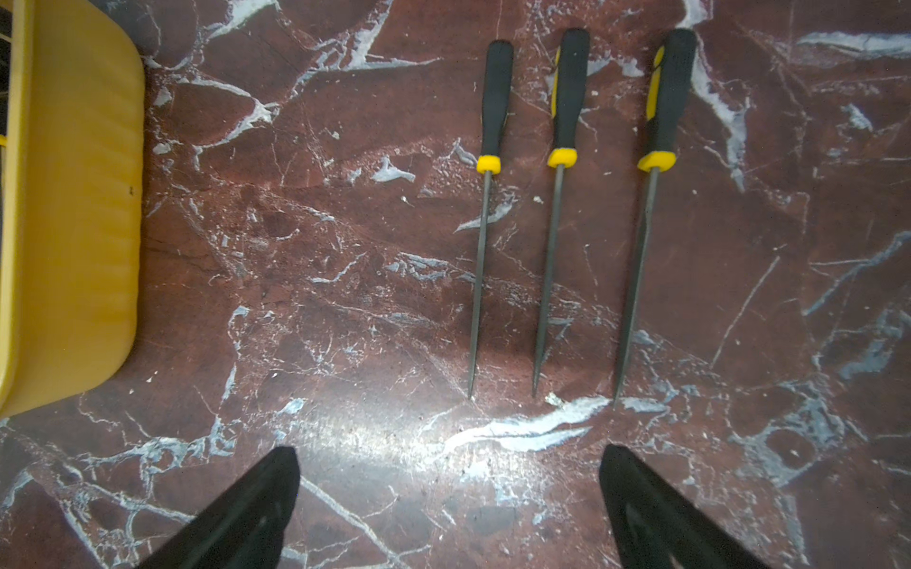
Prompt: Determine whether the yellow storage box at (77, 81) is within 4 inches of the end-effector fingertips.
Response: no

